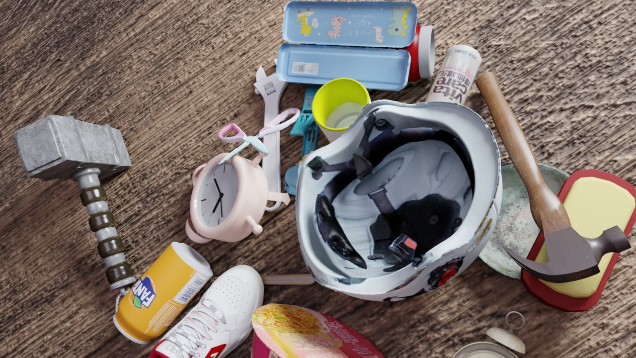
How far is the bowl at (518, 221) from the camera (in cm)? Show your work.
Opposite edges: (540, 162), (490, 267)
Real size: about 15.1 cm
Size in pixels = sqrt((540 - 490)^2 + (267 - 162)^2) = 116 px
Focal length: about 460 px
Depth = focal length * real size / size in pixels = 460 * 15.1 / 116 = 59.9 cm
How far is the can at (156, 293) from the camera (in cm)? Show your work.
Opposite edges: (198, 253), (124, 336)
Real size: about 16.7 cm
Size in pixels = sqrt((198 - 124)^2 + (336 - 253)^2) = 111 px
Depth = focal length * real size / size in pixels = 460 * 16.7 / 111 = 69.2 cm
